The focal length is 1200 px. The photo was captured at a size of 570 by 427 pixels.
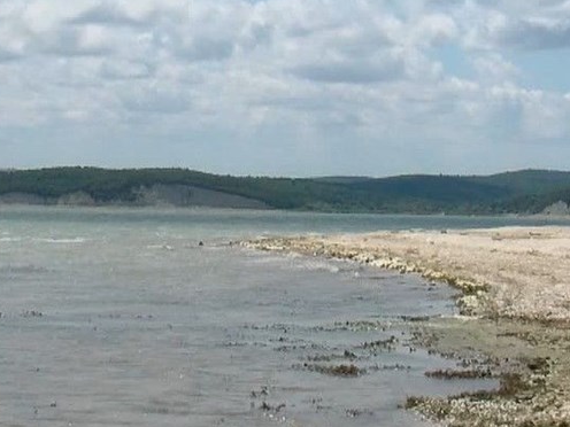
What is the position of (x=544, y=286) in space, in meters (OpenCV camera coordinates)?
(9.74, 2.72, 46.60)

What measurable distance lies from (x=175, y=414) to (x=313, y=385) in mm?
4166

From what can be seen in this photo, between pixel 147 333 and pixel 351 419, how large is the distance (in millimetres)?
14047

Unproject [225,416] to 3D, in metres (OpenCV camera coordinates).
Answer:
(-1.03, 3.47, 20.72)

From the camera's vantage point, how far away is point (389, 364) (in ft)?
88.6

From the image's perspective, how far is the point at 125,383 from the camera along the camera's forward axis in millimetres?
24179

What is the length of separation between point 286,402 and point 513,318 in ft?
49.7

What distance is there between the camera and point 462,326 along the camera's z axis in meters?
34.4

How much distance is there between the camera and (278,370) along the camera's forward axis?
1039 inches

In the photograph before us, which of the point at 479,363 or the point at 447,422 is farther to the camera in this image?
the point at 479,363

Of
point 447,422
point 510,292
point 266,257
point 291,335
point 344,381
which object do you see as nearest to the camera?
point 447,422

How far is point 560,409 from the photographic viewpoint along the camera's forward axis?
19.8 metres

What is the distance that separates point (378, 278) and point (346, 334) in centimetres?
2460

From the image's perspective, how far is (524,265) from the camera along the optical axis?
59422 mm

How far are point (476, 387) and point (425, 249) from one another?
5579 cm

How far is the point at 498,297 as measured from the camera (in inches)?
1683

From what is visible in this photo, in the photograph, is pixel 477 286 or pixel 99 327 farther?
pixel 477 286

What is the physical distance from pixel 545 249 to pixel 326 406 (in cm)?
5419

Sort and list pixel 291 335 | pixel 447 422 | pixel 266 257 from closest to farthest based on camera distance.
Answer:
pixel 447 422
pixel 291 335
pixel 266 257

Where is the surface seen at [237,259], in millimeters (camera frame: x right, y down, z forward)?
(-3032, 2930, 75846)

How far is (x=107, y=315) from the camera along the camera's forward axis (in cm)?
3890

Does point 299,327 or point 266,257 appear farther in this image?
point 266,257

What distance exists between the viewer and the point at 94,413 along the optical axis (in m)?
20.8
